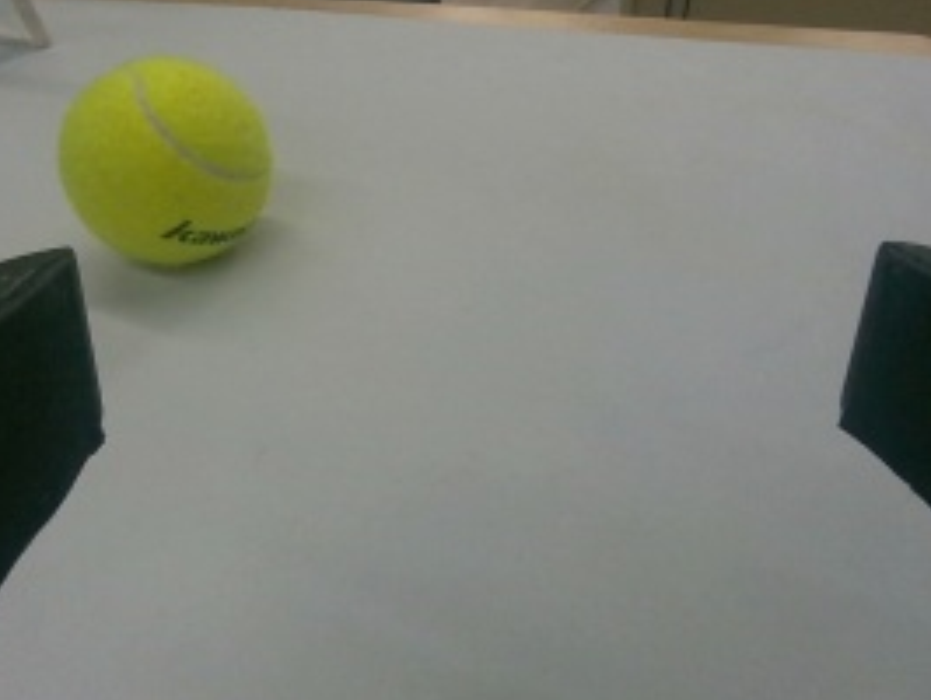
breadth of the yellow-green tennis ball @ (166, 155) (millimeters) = 62
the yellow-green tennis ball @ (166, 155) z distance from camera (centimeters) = 22.0
